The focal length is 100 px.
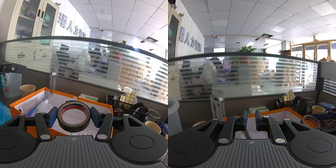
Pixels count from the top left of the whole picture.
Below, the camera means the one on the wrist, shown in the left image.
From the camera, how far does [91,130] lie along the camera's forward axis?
0.331 m

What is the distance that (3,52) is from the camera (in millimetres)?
640

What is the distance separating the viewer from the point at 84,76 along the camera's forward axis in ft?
1.543

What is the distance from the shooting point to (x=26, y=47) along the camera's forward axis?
537mm

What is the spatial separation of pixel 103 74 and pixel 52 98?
0.253m

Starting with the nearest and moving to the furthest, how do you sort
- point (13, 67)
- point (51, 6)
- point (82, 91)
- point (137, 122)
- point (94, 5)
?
point (137, 122) < point (13, 67) < point (82, 91) < point (51, 6) < point (94, 5)

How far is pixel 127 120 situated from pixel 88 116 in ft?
0.186

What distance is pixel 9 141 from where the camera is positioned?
0.037 metres

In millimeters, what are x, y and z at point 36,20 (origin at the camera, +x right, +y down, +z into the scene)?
(-555, -791, 883)

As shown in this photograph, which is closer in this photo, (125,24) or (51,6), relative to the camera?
(51,6)

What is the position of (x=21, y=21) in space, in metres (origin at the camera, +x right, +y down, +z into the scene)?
(-0.657, -0.695, 0.716)

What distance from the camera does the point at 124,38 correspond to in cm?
423.9

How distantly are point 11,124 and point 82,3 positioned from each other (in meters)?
3.151

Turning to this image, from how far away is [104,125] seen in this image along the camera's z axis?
0.240 ft

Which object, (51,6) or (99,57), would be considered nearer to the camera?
(99,57)

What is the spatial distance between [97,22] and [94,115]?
442.9 centimetres

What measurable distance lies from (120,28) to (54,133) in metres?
4.592

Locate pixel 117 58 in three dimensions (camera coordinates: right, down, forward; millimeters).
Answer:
(151, -114, 408)

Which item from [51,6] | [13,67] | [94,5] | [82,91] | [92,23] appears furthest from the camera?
[92,23]

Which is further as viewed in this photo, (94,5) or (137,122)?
(94,5)

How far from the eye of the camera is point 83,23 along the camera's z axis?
345.0cm

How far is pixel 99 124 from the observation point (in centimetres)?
9.6

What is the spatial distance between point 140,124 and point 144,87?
16.01 inches
